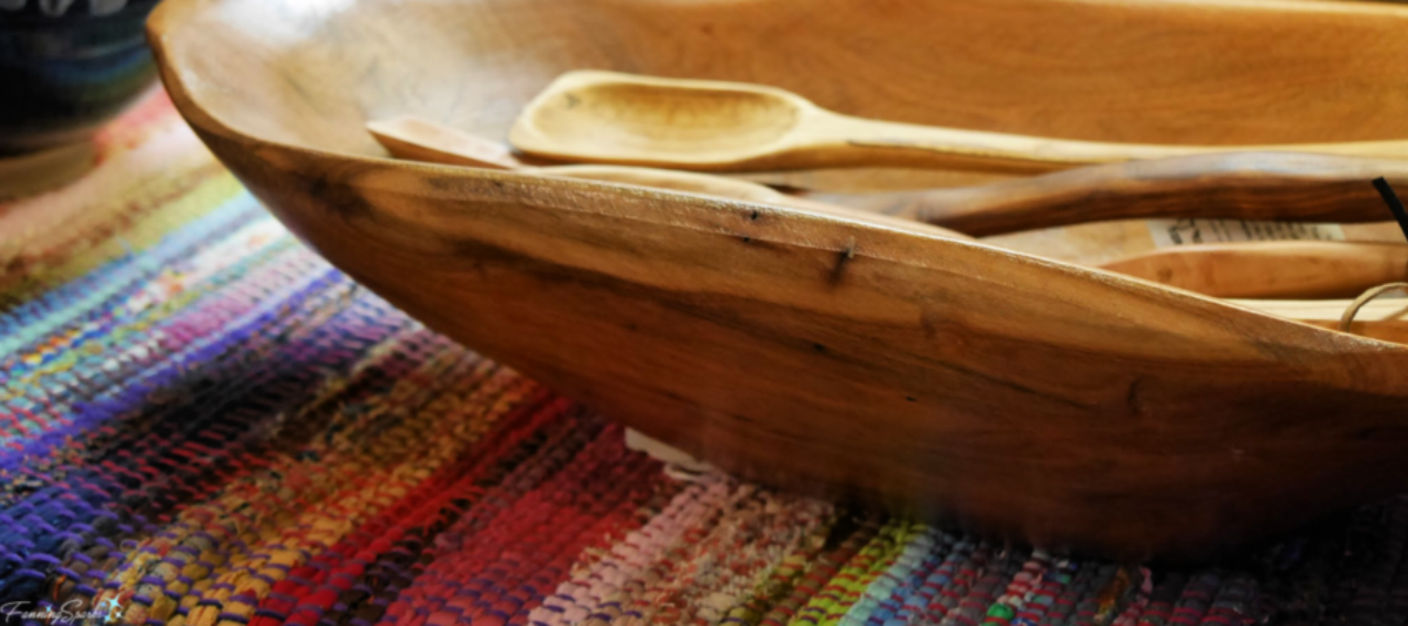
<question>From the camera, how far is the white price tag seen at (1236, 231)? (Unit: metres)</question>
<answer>0.35 metres</answer>
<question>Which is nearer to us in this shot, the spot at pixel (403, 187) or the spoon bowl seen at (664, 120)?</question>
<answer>the spot at pixel (403, 187)</answer>
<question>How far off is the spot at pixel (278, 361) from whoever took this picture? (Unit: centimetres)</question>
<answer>37 centimetres</answer>
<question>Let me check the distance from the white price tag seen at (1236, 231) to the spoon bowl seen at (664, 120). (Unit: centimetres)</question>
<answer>17 centimetres</answer>
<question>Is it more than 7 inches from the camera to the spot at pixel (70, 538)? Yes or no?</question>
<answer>yes</answer>
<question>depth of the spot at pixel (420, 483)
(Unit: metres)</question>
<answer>0.33 metres</answer>
